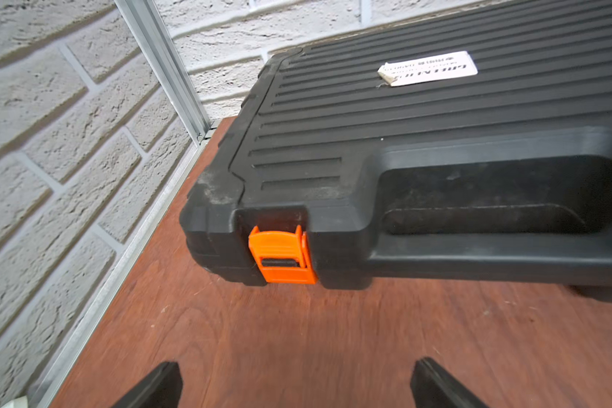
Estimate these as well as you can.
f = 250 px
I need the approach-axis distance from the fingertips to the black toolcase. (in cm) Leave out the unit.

7

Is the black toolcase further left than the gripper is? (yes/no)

No.

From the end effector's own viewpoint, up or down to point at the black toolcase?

up

